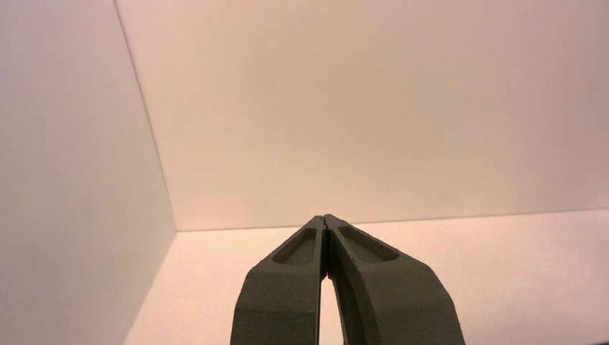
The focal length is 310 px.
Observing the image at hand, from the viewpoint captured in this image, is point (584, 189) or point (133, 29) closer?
point (133, 29)

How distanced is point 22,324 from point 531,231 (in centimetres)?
84.5

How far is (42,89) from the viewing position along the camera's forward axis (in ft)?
1.097

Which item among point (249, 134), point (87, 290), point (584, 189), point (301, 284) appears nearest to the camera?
point (301, 284)

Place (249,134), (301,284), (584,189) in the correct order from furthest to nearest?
(584,189)
(249,134)
(301,284)

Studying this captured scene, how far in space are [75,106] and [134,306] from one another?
326mm

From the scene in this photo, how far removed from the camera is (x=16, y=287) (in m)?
0.303

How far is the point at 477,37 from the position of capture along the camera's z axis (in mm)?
508

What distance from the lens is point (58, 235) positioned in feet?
1.161

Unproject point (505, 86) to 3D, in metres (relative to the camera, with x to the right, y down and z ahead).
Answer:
(0.360, -0.156, 0.551)

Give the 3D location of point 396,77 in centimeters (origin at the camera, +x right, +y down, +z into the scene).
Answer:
(15.9, -16.6, 53.4)

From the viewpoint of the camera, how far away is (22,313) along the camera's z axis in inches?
12.19

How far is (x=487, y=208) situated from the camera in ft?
2.264

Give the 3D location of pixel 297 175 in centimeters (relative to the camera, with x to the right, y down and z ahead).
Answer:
(-1.2, 0.4, 62.4)

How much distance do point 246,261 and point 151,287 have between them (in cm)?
17.5

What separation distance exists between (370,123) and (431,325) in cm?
53.0

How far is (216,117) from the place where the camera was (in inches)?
21.95

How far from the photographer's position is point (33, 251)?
12.66 inches

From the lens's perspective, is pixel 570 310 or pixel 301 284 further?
pixel 570 310

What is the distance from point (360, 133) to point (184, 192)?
37.2 centimetres

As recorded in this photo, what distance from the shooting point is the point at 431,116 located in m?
0.574

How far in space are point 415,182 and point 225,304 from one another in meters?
0.434

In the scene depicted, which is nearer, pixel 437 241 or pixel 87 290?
pixel 87 290
